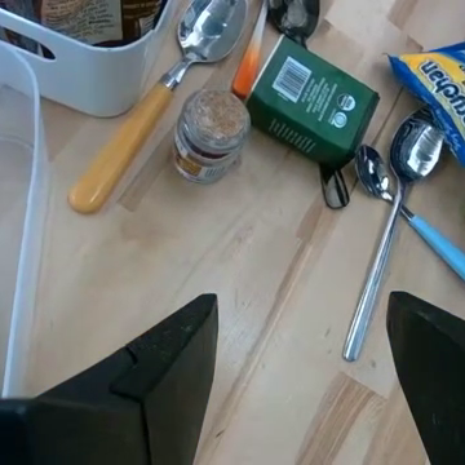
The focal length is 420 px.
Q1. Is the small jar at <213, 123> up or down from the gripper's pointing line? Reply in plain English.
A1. For pointing at the small jar at <213, 123>, the required vertical shift in the gripper's own frame is up.

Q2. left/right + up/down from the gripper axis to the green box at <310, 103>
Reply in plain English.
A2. In the gripper's frame, pointing the fingers straight at the green box at <310, 103> calls for a shift of 1.8 centimeters right and 4.4 centimeters up.

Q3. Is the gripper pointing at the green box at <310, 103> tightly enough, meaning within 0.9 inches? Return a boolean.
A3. False

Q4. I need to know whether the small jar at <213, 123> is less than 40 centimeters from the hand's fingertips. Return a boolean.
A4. True

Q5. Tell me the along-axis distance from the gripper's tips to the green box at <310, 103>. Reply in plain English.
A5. For the fingertips to be even with the green box at <310, 103>, the arm must advance 19.6 centimeters.

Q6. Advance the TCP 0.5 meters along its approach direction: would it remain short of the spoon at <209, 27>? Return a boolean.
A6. False

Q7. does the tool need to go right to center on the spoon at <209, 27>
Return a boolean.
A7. False

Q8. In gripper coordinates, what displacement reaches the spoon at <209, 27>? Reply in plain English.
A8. Measured from the fingertips in the end effector's frame, the spoon at <209, 27> lies 5.0 centimeters left, 9.3 centimeters up and 22.1 centimeters forward.

